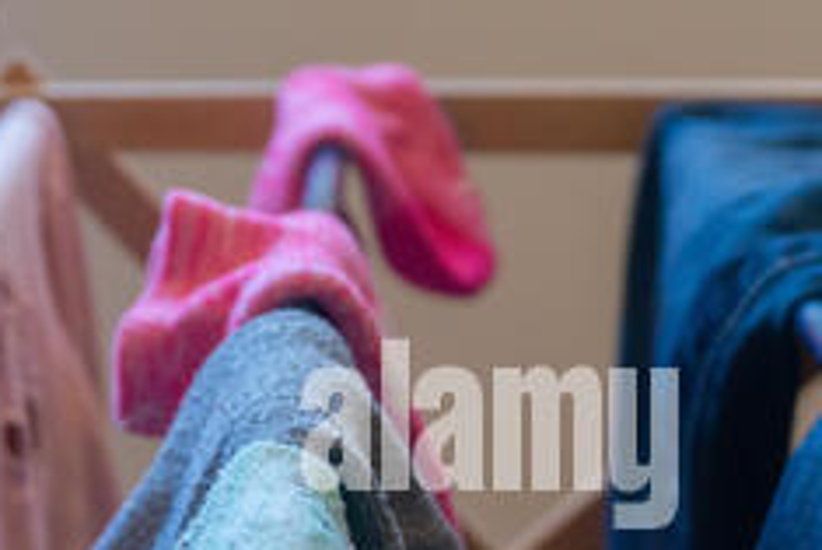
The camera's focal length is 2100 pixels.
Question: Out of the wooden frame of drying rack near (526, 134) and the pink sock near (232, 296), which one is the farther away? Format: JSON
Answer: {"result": "wooden frame of drying rack"}

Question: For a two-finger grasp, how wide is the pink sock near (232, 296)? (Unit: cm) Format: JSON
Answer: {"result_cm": 7.8}

